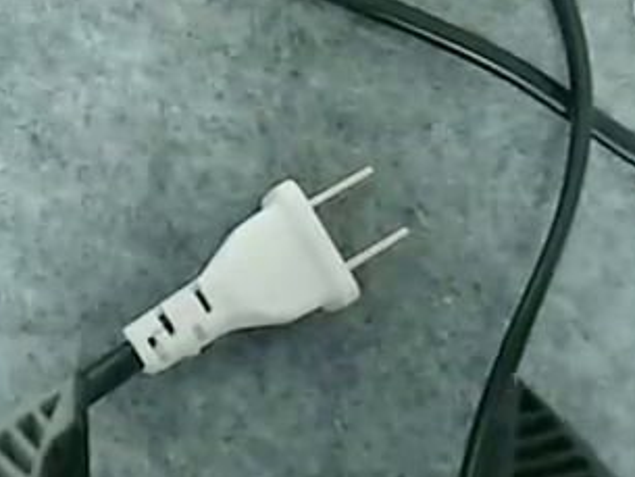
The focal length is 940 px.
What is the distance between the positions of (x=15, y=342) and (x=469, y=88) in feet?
0.32

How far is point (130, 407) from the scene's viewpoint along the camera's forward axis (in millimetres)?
162

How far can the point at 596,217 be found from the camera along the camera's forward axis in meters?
0.19

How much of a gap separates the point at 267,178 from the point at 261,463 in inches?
2.04

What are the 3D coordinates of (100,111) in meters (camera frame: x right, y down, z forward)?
(-0.039, -0.023, 0.166)

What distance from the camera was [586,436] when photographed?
0.606 feet

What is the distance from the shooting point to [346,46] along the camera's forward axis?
18.1 centimetres

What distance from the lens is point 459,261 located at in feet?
0.60

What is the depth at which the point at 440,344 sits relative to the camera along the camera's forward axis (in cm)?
17.9

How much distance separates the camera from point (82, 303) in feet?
0.53

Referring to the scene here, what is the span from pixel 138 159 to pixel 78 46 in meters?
0.02

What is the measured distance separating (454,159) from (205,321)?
0.196ft

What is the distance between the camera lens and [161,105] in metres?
0.17

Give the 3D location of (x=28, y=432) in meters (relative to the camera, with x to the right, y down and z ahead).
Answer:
(-0.034, 0.023, 0.109)

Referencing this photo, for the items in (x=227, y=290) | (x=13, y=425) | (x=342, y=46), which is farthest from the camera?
(x=342, y=46)

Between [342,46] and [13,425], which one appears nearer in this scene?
[13,425]

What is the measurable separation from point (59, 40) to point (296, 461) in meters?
0.09

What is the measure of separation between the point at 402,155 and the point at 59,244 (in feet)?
0.22

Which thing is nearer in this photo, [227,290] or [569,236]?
[227,290]

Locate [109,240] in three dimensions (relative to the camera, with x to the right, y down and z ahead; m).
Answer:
(-0.037, 0.000, 0.164)

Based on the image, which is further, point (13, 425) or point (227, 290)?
point (227, 290)

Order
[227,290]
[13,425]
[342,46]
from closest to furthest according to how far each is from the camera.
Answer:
[13,425], [227,290], [342,46]

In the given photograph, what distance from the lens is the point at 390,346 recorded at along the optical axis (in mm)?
176
